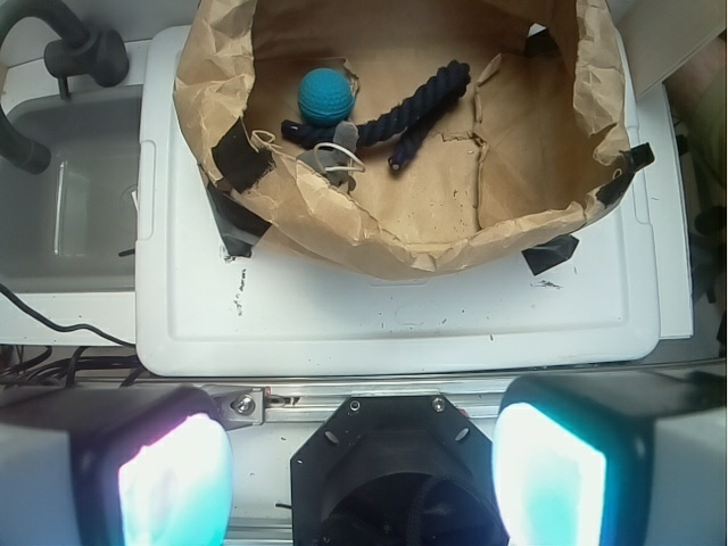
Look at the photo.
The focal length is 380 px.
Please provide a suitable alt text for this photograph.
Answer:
A robot's gripper camera looks down on a white surface holding an open brown paper container with a few items inside, beside a sink.
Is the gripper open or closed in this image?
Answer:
The gripper is open, with its two fingers clearly apart.
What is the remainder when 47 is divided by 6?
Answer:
Five
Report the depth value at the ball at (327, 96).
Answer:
0.266 m.
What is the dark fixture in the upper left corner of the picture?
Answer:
A faucet
